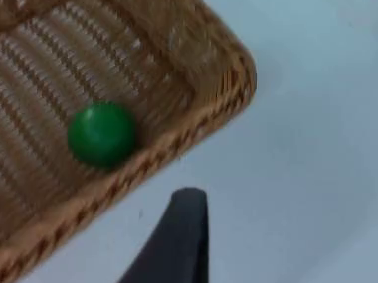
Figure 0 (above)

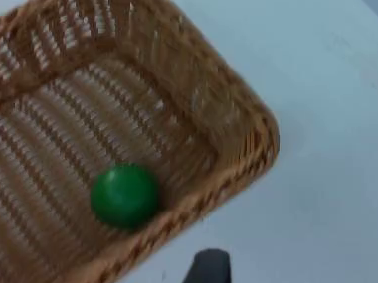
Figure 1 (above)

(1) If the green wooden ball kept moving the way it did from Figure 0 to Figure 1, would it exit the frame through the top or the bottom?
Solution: the bottom
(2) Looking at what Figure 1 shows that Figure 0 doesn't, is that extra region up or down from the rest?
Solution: up
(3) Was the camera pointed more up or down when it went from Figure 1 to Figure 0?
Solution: down
